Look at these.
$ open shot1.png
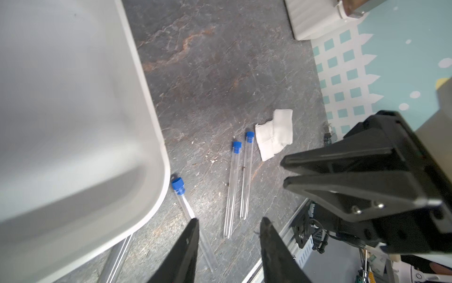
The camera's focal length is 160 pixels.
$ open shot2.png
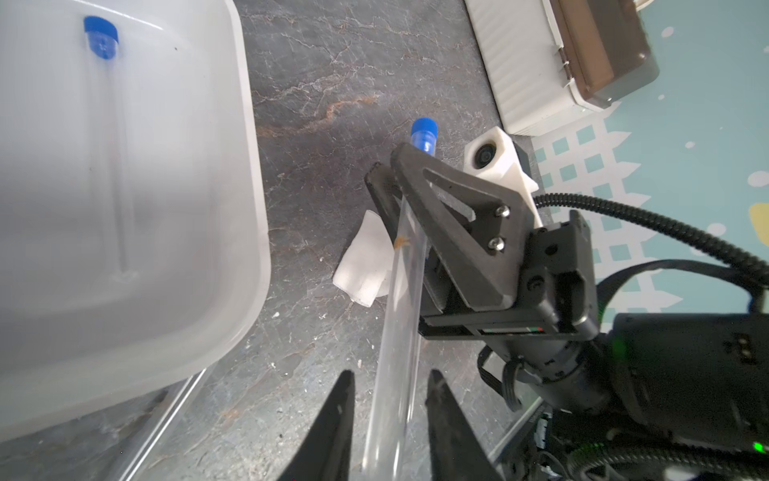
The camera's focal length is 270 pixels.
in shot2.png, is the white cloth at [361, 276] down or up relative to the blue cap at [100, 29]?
down
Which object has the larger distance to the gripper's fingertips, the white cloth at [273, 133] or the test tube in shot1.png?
white cloth
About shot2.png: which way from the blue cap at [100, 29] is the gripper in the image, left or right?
right
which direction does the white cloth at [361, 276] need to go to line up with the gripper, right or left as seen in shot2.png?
right
